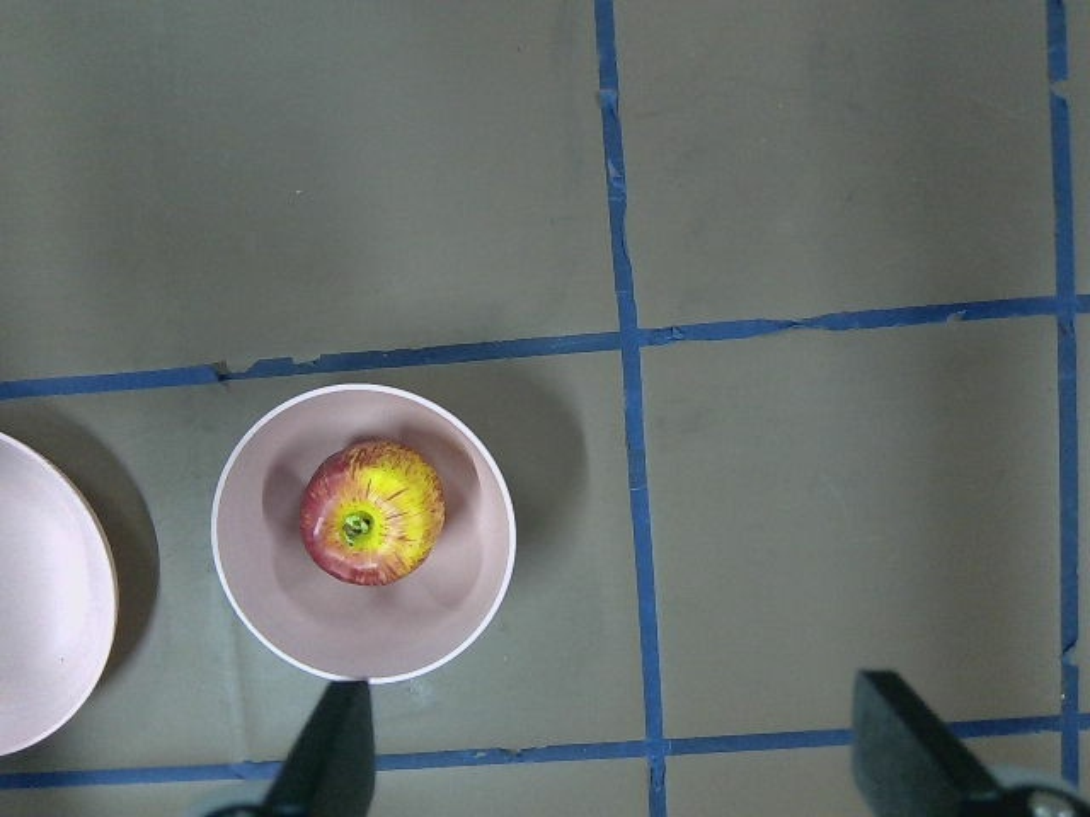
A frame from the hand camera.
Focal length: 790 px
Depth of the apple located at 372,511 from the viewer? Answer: 383 mm
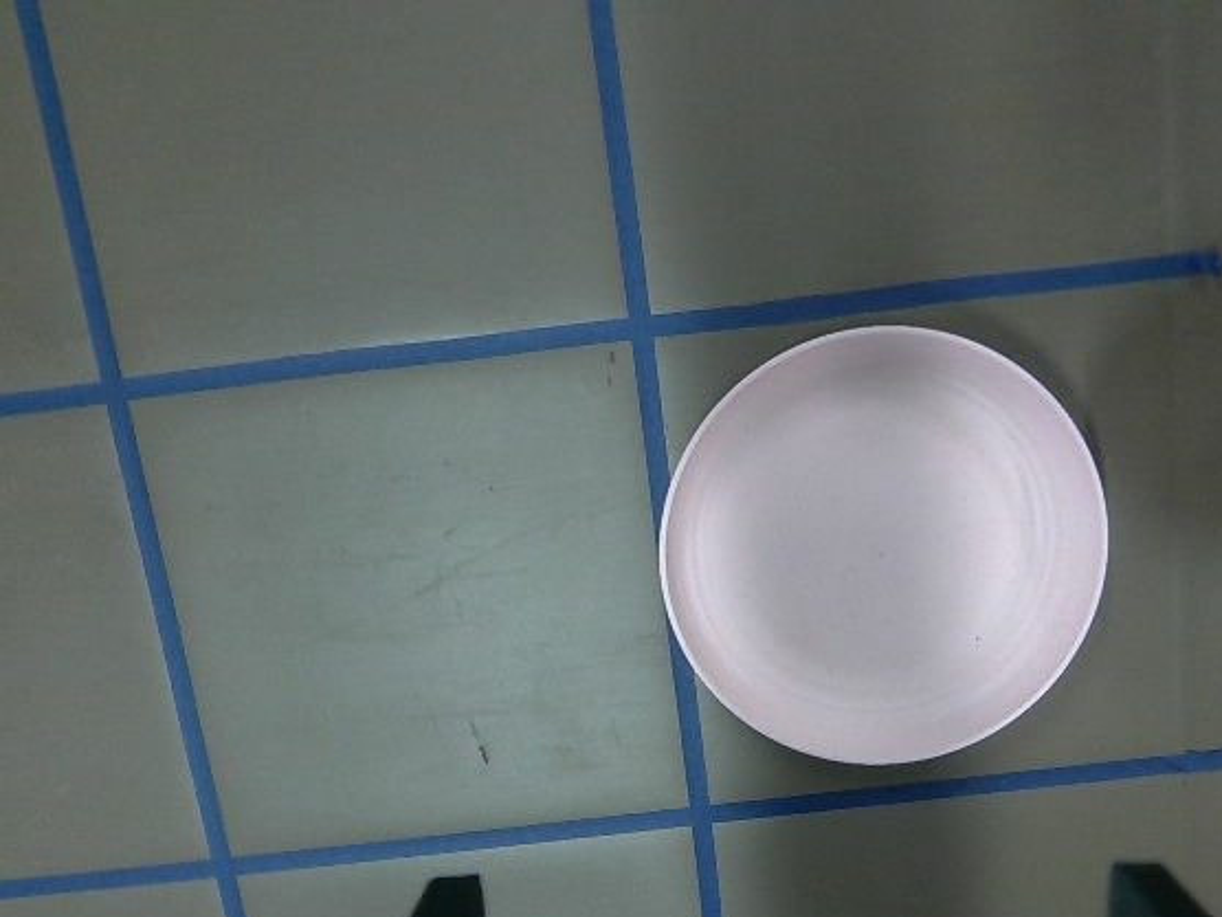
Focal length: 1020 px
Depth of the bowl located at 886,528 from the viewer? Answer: 474 mm
